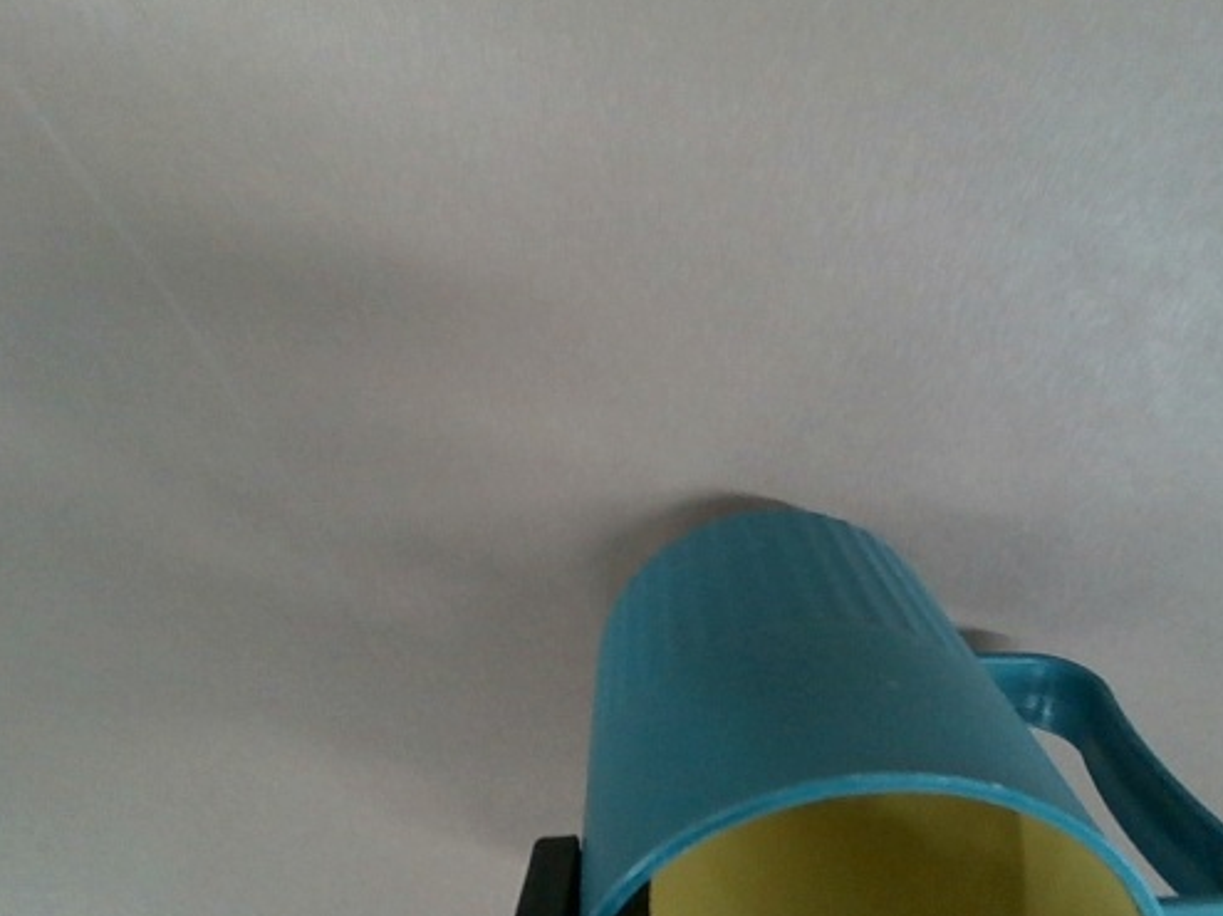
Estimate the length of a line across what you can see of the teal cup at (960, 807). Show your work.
Real span: about 10.8 cm
Edges: (588, 797), (1211, 815)
Apparent span = sqrt((1211 - 588)^2 + (815 - 797)^2) = 623 px
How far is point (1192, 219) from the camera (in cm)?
19.6
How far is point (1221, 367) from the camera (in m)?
0.20
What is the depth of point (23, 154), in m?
0.20
